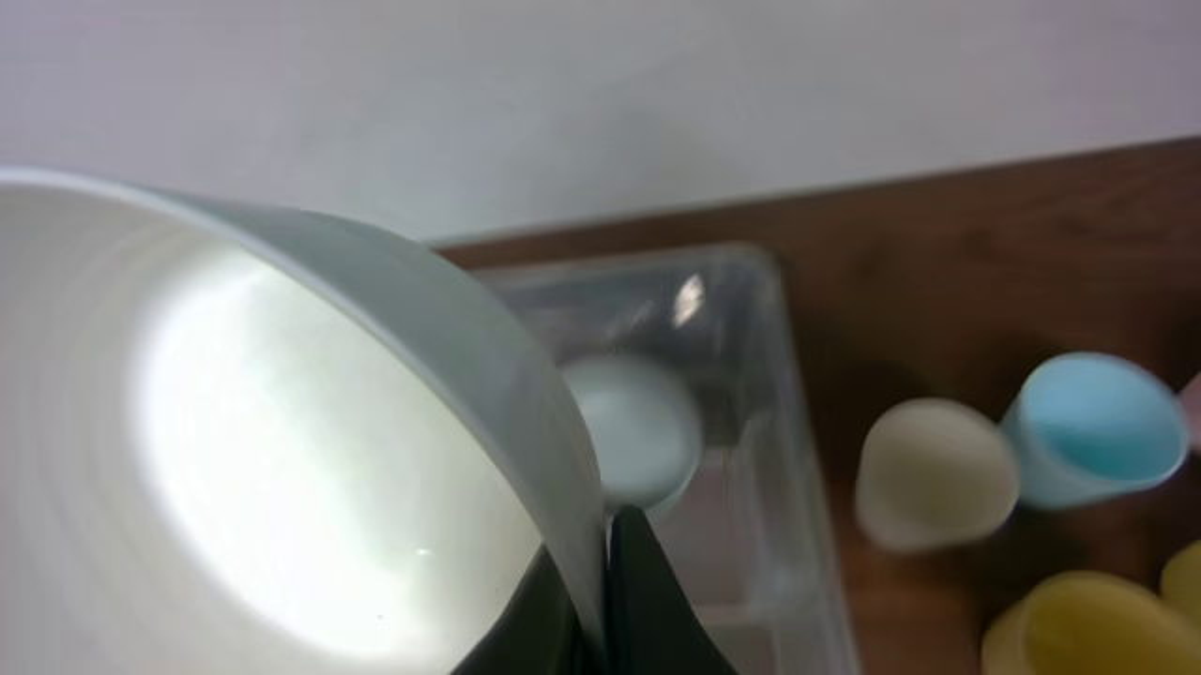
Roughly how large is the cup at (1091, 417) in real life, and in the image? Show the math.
Real size ≈ 8.0 cm
Edge pixels: (1075, 354), (1111, 495)
Size in the image = sqrt((1111 - 1075)^2 + (495 - 354)^2) = 146 px
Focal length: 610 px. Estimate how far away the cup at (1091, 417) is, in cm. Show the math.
Depth = focal length * real size / size in the image = 610 * 8.0 / 146 = 33.4 cm
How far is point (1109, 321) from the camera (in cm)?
44.3
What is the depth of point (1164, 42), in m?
0.429
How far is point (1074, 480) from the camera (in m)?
0.323
